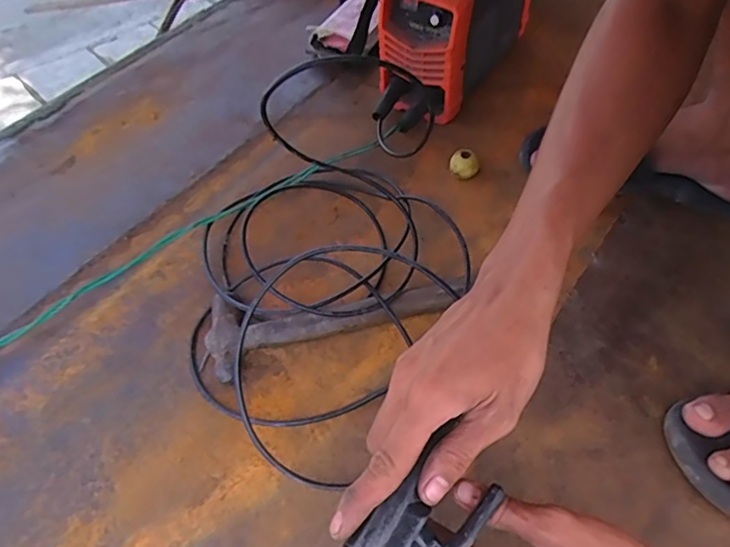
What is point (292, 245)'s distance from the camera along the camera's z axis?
59.0 cm

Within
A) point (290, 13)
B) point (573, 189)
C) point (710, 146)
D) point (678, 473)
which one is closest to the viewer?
point (573, 189)

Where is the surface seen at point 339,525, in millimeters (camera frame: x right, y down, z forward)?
(-13, 135, 289)

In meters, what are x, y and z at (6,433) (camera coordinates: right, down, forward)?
(-0.305, 0.137, 0.466)

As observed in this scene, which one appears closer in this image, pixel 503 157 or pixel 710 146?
pixel 710 146

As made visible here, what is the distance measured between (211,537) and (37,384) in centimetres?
22.4

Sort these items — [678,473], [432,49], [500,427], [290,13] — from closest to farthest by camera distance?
[500,427]
[678,473]
[432,49]
[290,13]

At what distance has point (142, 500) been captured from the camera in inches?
16.79

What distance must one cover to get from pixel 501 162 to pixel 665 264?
0.217 meters

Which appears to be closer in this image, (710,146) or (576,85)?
(576,85)

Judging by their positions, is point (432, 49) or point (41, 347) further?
point (432, 49)

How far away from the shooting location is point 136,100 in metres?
0.759

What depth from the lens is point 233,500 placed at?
42.4cm

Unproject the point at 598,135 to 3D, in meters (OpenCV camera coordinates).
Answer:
(0.147, -0.087, 0.337)

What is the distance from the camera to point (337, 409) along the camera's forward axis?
464mm

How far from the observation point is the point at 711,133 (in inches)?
20.23

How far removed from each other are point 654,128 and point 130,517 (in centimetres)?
47.2

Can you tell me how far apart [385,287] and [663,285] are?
27.6cm

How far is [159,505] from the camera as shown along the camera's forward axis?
42.4cm

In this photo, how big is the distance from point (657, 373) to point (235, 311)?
0.385 metres

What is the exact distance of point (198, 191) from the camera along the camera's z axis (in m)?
0.635

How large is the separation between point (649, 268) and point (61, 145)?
721 millimetres

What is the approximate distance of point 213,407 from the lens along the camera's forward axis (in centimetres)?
47.0
